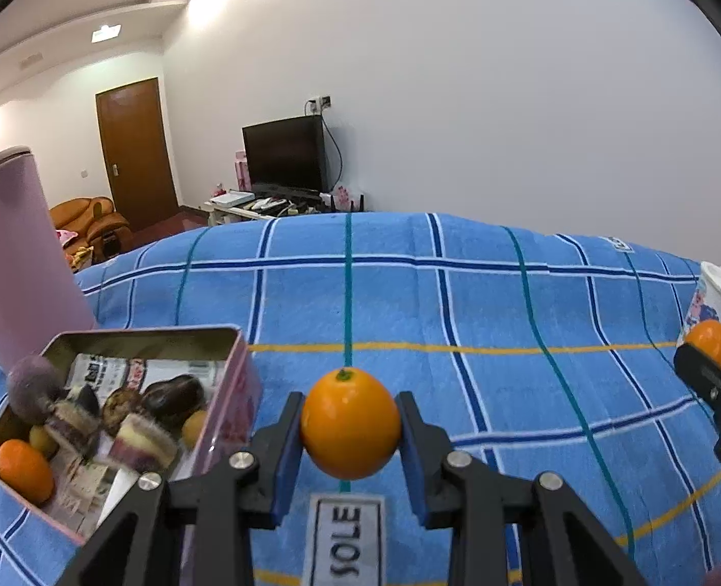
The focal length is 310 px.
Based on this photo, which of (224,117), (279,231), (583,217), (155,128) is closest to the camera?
(279,231)

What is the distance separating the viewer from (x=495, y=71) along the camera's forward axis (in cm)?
91.6

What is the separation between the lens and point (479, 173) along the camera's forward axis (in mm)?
1180

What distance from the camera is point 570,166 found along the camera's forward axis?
0.91 m

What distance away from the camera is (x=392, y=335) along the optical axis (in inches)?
9.19

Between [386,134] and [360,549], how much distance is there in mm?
1569

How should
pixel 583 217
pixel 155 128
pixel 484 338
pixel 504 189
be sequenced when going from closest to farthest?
pixel 484 338 → pixel 583 217 → pixel 504 189 → pixel 155 128

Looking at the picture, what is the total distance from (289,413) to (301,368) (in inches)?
4.70

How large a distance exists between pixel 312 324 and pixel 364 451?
0.17m

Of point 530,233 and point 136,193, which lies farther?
point 136,193

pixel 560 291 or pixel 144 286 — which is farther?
pixel 144 286

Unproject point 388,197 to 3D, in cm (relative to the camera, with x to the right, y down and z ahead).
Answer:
(14.5, -49.1, 154.3)

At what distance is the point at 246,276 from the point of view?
0.875ft

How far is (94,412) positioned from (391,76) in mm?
1575

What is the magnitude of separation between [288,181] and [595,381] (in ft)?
6.19

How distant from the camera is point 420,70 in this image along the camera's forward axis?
1113mm

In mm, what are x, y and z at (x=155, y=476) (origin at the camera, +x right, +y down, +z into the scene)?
(-54, 47, 58)

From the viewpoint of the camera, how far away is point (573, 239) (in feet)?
0.89

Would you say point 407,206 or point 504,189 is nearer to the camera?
point 504,189

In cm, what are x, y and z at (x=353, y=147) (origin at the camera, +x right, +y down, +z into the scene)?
(-3.4, -78.5, 155.5)

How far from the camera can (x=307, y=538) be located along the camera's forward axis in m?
0.11

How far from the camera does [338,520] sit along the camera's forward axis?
11.9cm

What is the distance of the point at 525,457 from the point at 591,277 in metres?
0.20
